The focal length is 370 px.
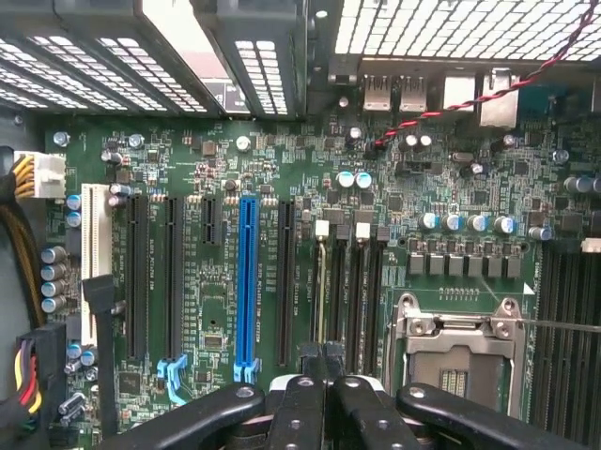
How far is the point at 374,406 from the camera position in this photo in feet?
0.294

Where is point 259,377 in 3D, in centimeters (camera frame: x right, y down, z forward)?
(-2.2, 8.3, 20.8)

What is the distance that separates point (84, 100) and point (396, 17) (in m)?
0.144

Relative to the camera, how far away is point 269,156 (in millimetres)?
201

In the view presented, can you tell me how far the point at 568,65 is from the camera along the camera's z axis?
0.532 feet

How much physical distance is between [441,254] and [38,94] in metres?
0.212

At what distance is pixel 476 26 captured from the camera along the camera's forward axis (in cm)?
13.4

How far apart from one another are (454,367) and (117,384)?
19.1 cm

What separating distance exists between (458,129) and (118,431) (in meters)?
0.254

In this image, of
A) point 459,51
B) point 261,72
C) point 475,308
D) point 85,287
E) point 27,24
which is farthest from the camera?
point 475,308

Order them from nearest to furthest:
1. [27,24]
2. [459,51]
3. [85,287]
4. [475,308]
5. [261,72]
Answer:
[27,24]
[261,72]
[459,51]
[85,287]
[475,308]

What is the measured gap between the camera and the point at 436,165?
0.199 m

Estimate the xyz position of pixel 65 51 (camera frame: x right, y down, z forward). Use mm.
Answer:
(-74, -57, 116)

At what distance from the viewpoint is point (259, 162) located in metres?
0.201

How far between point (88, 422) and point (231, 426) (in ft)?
0.571

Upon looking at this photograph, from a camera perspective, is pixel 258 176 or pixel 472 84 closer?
pixel 472 84

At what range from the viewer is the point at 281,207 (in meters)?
0.193

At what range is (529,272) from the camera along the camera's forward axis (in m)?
0.202

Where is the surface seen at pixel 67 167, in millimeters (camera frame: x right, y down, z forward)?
(-129, -35, 203)

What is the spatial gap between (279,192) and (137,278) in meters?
0.091

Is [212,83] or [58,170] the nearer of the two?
[212,83]

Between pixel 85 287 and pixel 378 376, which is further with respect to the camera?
pixel 378 376

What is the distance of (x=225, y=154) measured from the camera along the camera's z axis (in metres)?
0.201
